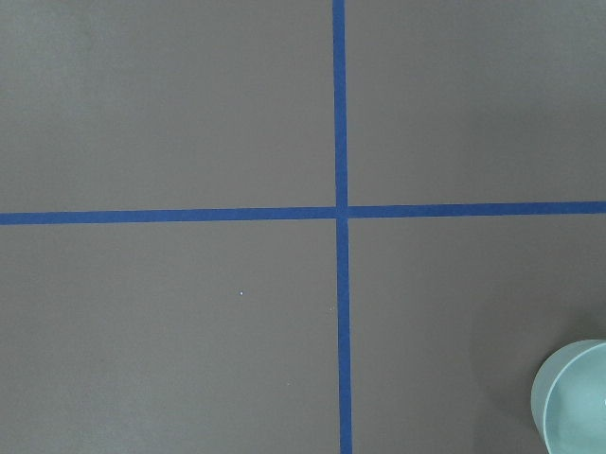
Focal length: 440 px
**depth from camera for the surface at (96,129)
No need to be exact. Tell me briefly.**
15 inches.

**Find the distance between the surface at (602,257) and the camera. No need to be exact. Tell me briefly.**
Roughly 14 inches.

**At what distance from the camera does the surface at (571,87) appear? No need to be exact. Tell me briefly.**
14 inches from the camera.

